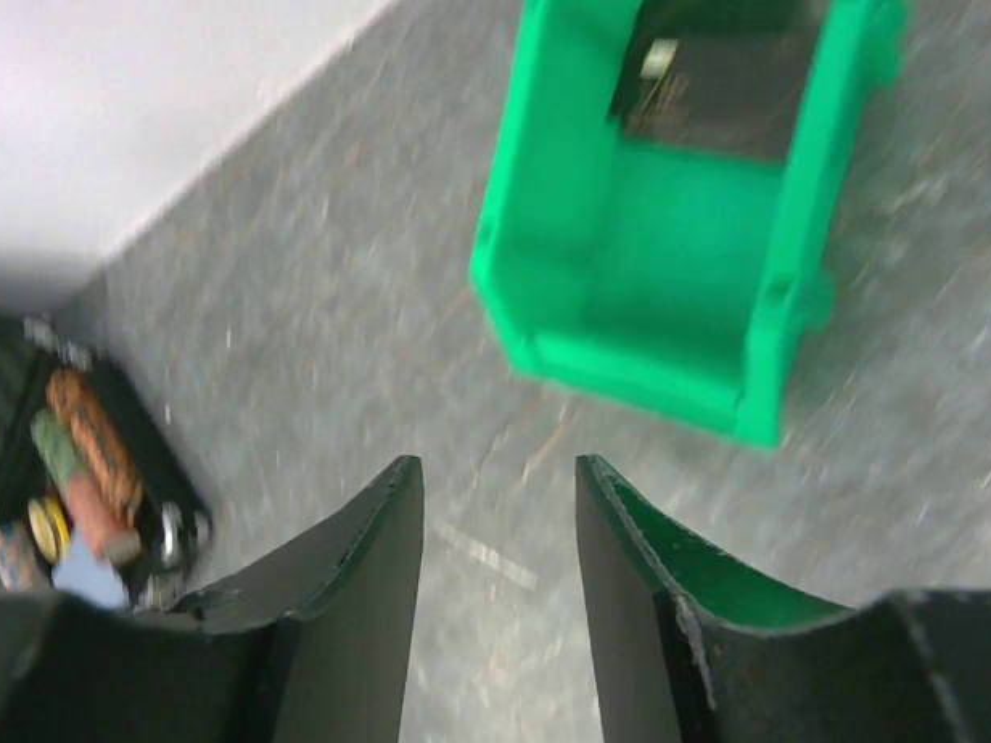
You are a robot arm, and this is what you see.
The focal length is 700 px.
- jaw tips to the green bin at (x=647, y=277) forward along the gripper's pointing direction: 15.4 cm
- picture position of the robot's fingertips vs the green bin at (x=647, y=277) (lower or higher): lower
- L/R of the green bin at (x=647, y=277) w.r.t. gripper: right
